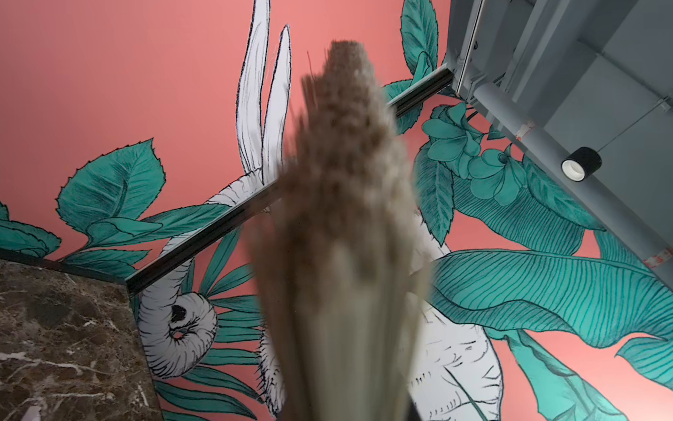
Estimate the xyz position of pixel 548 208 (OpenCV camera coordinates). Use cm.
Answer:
(48.1, -0.5, 69.8)

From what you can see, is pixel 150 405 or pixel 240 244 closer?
pixel 150 405

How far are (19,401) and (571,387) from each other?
85.5 centimetres

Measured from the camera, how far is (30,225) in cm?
53.7

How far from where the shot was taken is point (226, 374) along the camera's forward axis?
0.70 meters

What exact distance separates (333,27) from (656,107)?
268.9 centimetres

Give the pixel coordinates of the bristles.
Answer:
(345, 265)

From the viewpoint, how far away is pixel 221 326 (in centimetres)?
73.5

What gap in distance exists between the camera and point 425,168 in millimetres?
783

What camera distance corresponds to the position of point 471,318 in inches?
25.76

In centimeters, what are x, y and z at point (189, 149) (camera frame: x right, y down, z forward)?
(-27.8, -10.9, 60.7)

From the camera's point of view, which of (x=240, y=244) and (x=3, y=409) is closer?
(x=3, y=409)

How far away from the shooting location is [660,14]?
1.83m

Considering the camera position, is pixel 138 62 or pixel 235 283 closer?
pixel 138 62

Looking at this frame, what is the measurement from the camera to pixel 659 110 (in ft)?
6.76

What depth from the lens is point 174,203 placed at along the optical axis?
685 mm

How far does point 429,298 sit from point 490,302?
0.411ft

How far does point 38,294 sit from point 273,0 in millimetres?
569
